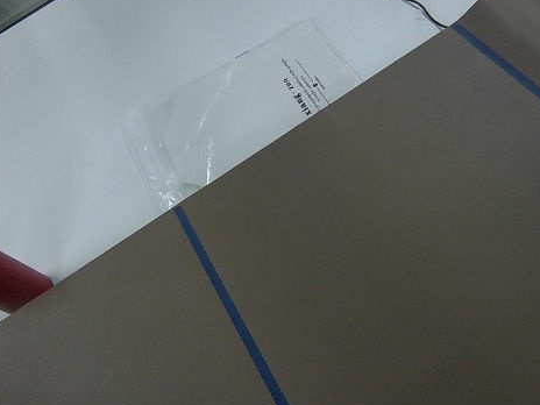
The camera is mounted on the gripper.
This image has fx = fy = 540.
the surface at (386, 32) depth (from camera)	808 mm
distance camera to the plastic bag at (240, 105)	822 mm
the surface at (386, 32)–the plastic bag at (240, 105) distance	248 mm
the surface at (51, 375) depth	587 mm
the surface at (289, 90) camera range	808 mm
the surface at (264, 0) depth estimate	924 mm
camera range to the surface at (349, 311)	520 mm
